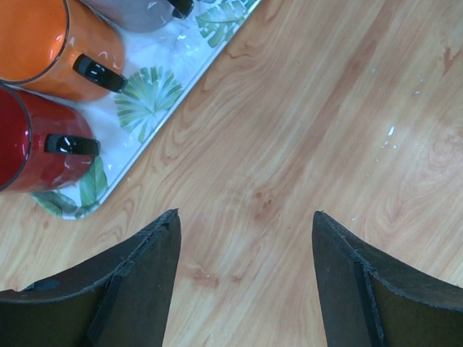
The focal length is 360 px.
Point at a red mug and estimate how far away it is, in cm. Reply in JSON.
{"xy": [16, 143], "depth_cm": 33.8}
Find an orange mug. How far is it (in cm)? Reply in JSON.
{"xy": [47, 47], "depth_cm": 32.4}
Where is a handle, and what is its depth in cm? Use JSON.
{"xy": [180, 1], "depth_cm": 25.9}
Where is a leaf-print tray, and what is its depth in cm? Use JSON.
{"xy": [171, 54], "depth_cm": 33.1}
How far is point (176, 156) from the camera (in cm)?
33.4
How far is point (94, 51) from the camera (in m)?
0.288
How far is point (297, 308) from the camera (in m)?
0.308
